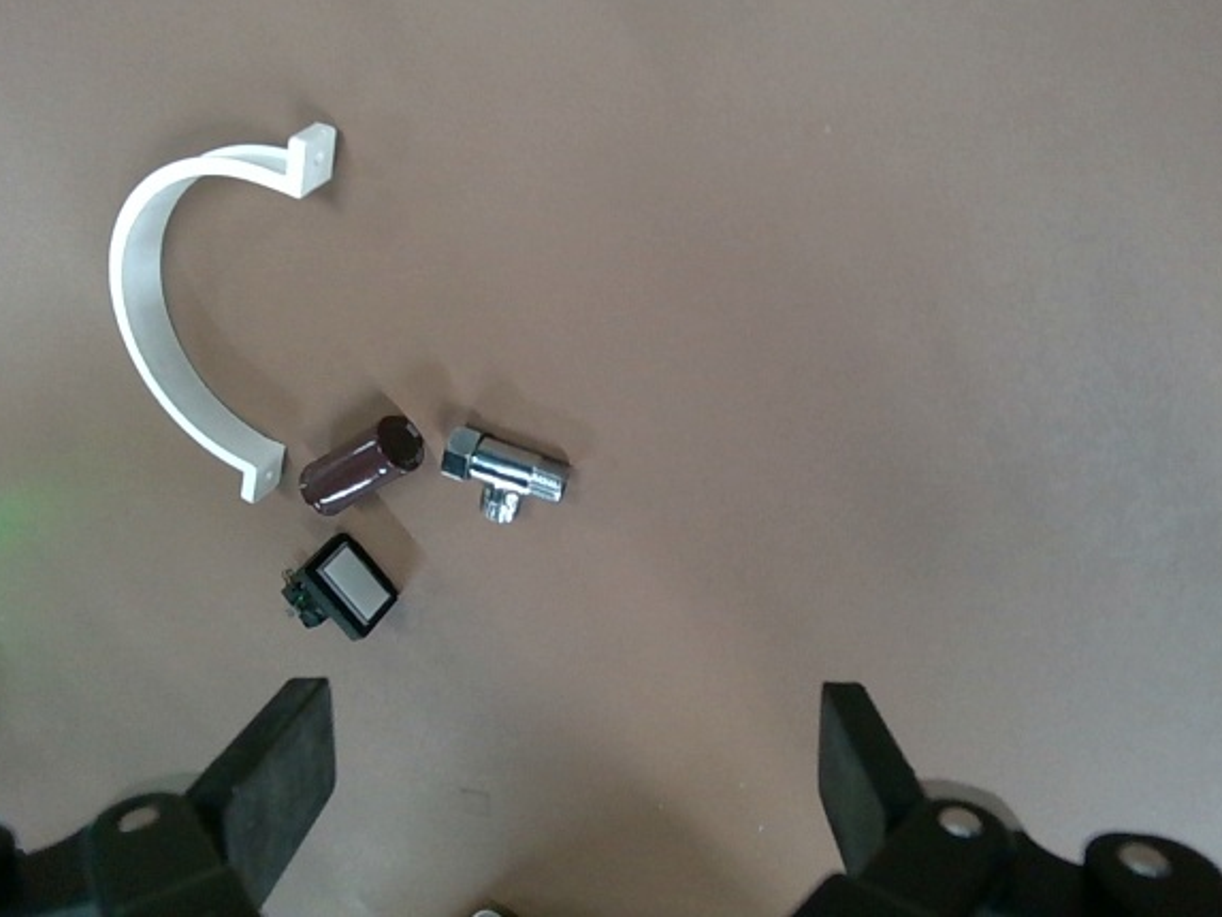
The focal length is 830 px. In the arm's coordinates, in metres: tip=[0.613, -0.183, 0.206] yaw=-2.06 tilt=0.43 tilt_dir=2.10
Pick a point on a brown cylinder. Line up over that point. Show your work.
Brown cylinder: pixel (387, 453)
Going straight down, the gripper lands at: (718, 346)
Gap right in the picture ≈ -0.152 m
Gap up in the picture ≈ -0.057 m
Picture right, in the arm's axes = (cos(yaw), sin(yaw)) = (cos(-2.06), sin(-2.06)) = (-0.470, -0.883)
Picture up, in the arm's axes = (-sin(yaw), cos(yaw)) = (0.883, -0.470)
Move = gap right · picture right + gap up · picture up = -0.152 · (-0.470, -0.883) + (-0.057) · (0.883, -0.470) = (0.021, 0.161) m
Goal = tip + move = (0.613, -0.183) + (0.021, 0.161) = (0.634, -0.022) m
Length of the move = √(0.021² + 0.161²) = 0.162 m
Lined up before the move (within 0.02 m)? 0.162 ≥ 0.02, so no
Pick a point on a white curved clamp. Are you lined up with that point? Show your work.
White curved clamp: pixel (301, 169)
Going straight down, the gripper lands at: (718, 346)
Gap right in the picture ≈ -0.169 m
Gap up in the picture ≈ 0.073 m
Picture right, in the arm's axes = (cos(yaw), sin(yaw)) = (cos(-2.06), sin(-2.06)) = (-0.470, -0.883)
Picture up, in the arm's axes = (-sin(yaw), cos(yaw)) = (0.883, -0.470)
Move = gap right · picture right + gap up · picture up = -0.169 · (-0.470, -0.883) + 0.073 · (0.883, -0.470) = (0.144, 0.115) m
Goal = tip + move = (0.613, -0.183) + (0.144, 0.115) = (0.757, -0.068) m
Length of the move = √(0.144² + 0.115²) = 0.184 m
Lined up (within 0.02 m)? 0.184 ≥ 0.02, so no
